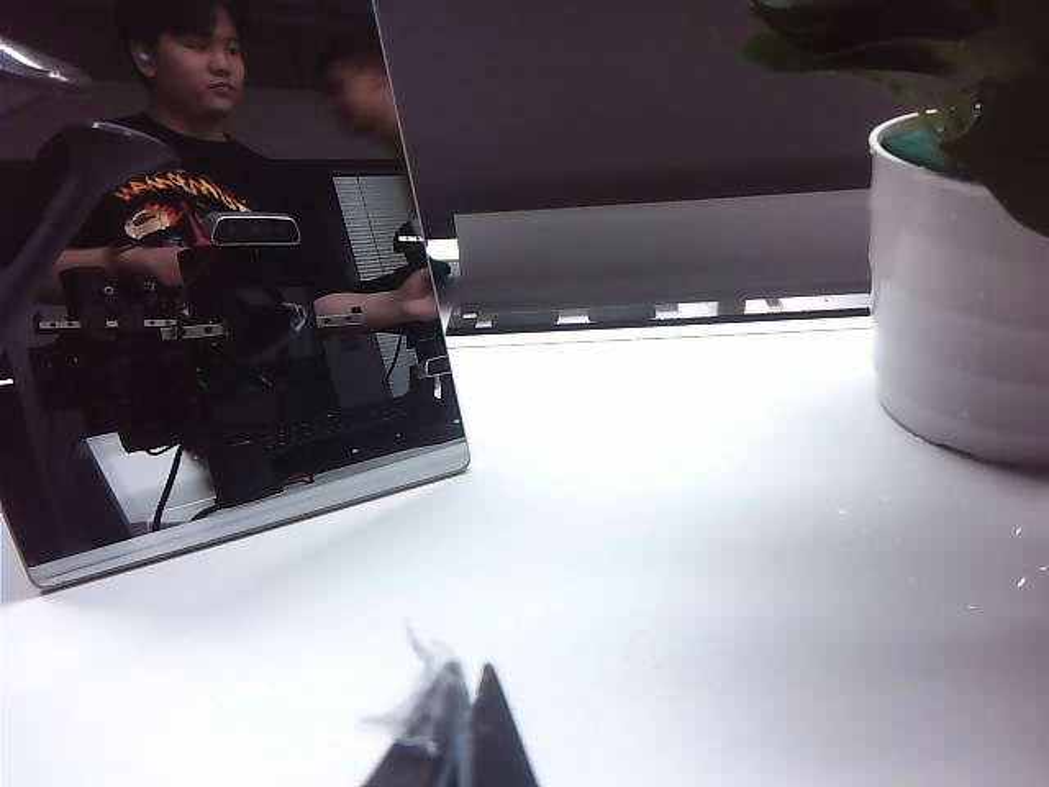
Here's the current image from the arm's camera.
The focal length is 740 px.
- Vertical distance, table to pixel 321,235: 0.12 metres.
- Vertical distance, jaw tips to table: 0.14 metres.
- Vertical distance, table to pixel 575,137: 0.10 metres.
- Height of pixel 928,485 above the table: 0.00 metres.
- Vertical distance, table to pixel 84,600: 0.00 metres.
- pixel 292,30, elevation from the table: 0.20 metres.
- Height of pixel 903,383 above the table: 0.03 metres.
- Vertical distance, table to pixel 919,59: 0.18 metres.
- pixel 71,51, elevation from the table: 0.20 metres.
